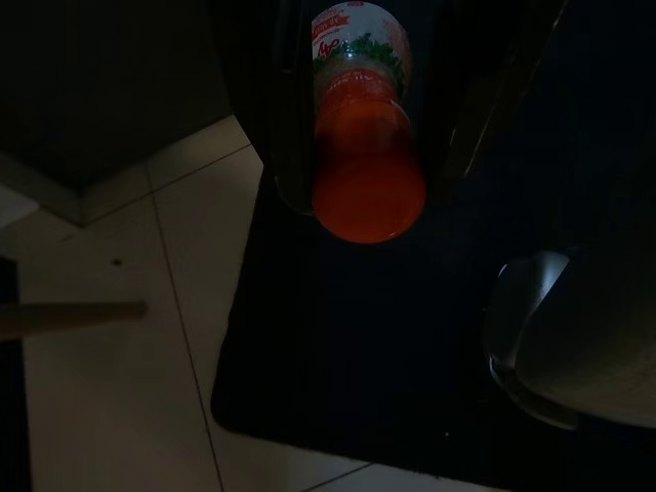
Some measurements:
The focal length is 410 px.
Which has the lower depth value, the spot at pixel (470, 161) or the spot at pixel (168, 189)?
the spot at pixel (470, 161)

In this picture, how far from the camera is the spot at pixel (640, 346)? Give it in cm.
about 14.5 centimetres

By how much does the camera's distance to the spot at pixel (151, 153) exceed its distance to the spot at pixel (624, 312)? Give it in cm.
about 61.8 centimetres

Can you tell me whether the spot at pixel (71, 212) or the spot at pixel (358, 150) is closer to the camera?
the spot at pixel (358, 150)

